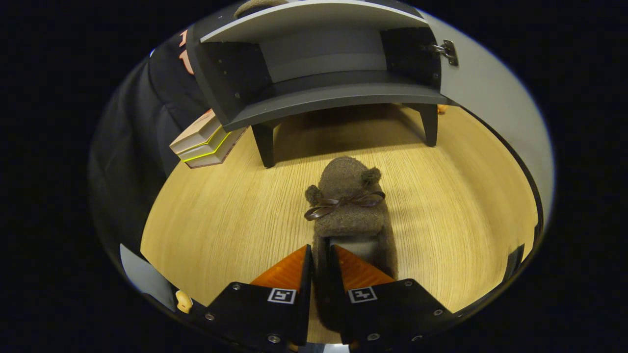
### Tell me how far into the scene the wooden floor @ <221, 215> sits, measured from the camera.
~0.226 m

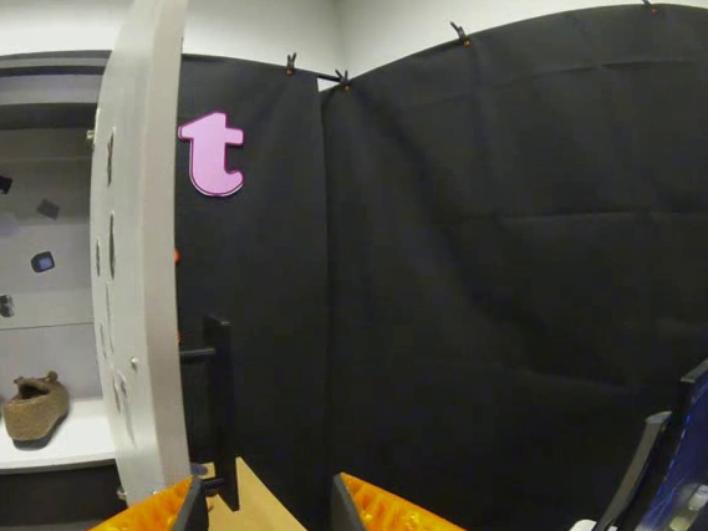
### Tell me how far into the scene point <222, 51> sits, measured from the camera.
~1.003 m

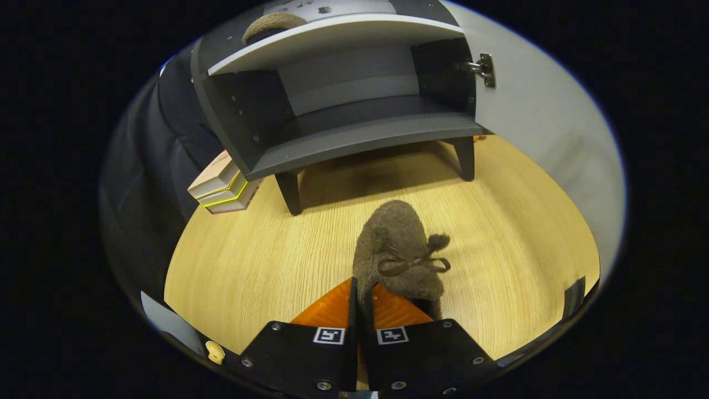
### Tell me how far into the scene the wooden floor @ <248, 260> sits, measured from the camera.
~0.242 m

